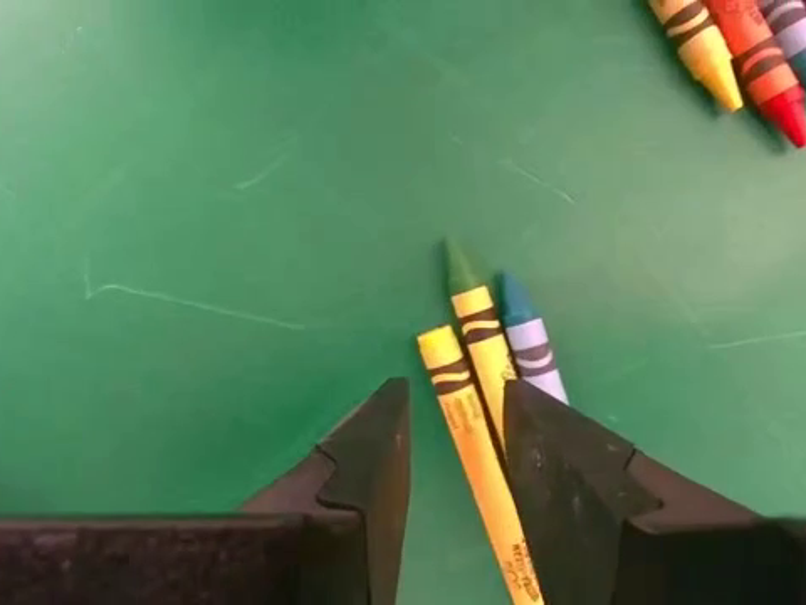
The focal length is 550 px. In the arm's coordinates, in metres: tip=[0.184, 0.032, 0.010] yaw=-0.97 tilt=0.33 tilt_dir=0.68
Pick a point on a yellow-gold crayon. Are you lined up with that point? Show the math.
Yellow-gold crayon: pixel (469, 294)
Spot straight below the gripper: (456, 391)
Gap right in the picture ≈ 0.003 m
Gap up in the picture ≈ 0.022 m
Picture right, in the arm's axes = (cos(yaw), sin(yaw)) = (cos(-0.97), sin(-0.97)) = (0.565, -0.825)
Picture up, in the arm's axes = (-sin(yaw), cos(yaw)) = (0.825, 0.565)
Move = gap right * picture right + gap up * picture up = 0.003 * (0.565, -0.825) + 0.022 * (0.825, 0.565) = (0.020, 0.010) m
New position = tip + move = (0.184, 0.032) + (0.020, 0.010) = (0.204, 0.042) m
Distance to move = sqrt(0.020^2 + 0.010^2) = 0.022 m
Lined up (within 0.02 m)? 0.022 >= 0.02, so no
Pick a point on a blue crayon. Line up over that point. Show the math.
Blue crayon: pixel (526, 330)
Spot straight below the gripper: (456, 391)
Gap right in the picture ≈ 0.015 m
Gap up in the picture ≈ 0.014 m
Picture right, in the arm's axes = (cos(yaw), sin(yaw)) = (cos(-0.97), sin(-0.97)) = (0.565, -0.825)
Picture up, in the arm's axes = (-sin(yaw), cos(yaw)) = (0.825, 0.565)
Move = gap right * picture right + gap up * picture up = 0.015 * (0.565, -0.825) + 0.014 * (0.825, 0.565) = (0.020, -0.004) m
New position = tip + move = (0.184, 0.032) + (0.020, -0.004) = (0.204, 0.028) m
Distance to move = sqrt(0.020^2 + (-0.004)^2) = 0.02040 m
Lined up already (within 0.02 m)? 0.02040 >= 0.02, so no
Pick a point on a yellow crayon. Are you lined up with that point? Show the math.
Yellow crayon: pixel (694, 34)
Spot straight below the gripper: (456, 391)
Gap right in the picture ≈ 0.052 m
Gap up in the picture ≈ 0.077 m
Picture right, in the arm's axes = (cos(yaw), sin(yaw)) = (cos(-0.97), sin(-0.97)) = (0.565, -0.825)
Picture up, in the arm's axes = (-sin(yaw), cos(yaw)) = (0.825, 0.565)
Move = gap right * picture right + gap up * picture up = 0.052 * (0.565, -0.825) + 0.077 * (0.825, 0.565) = (0.093, 0.001) m
New position = tip + move = (0.184, 0.032) + (0.093, 0.001) = (0.277, 0.033) m
Distance to move = sqrt(0.093^2 + 0.001^2) = 0.093 m
Lined up (within 0.02 m)? 0.093 >= 0.02, so no
